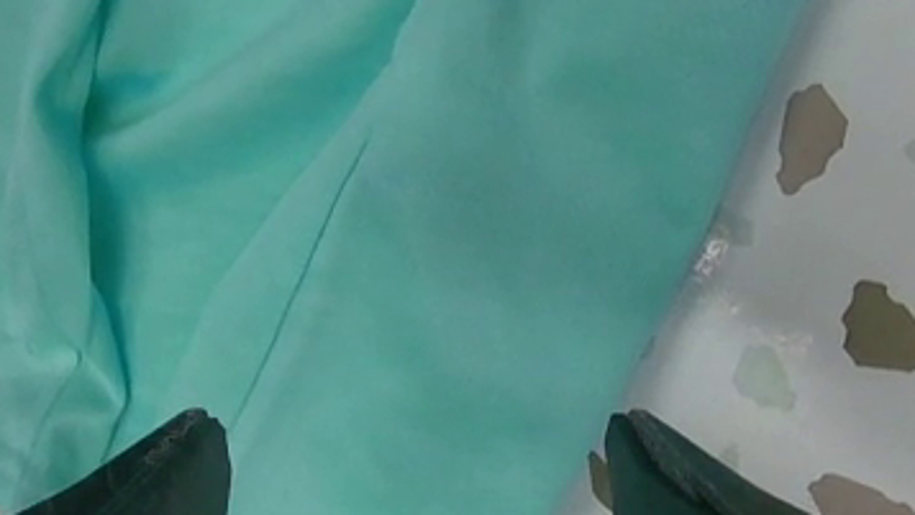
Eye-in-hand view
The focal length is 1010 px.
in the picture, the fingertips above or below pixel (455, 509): Above
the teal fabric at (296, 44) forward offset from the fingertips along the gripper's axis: 5 in
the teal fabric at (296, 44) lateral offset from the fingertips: Left 1 in
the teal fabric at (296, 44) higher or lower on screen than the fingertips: Higher
